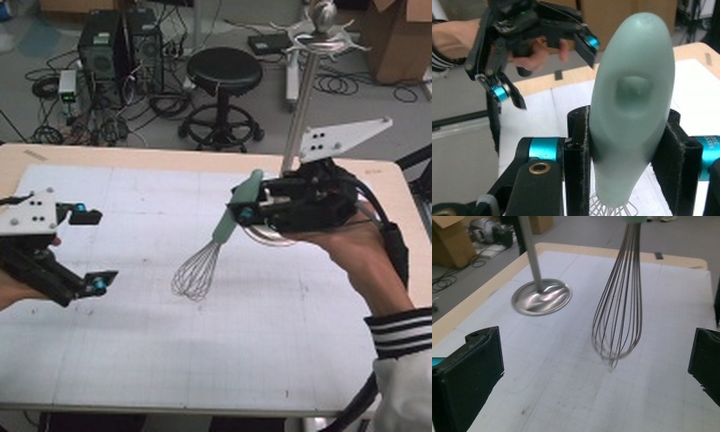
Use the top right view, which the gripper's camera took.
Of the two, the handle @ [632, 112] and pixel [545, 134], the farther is pixel [545, 134].
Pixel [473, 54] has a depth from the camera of 27 centimetres.
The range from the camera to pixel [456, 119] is 159 centimetres.
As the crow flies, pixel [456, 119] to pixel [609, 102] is 168 centimetres.
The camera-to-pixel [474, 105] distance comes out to 176 centimetres.
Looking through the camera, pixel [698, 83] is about 57 centimetres away.
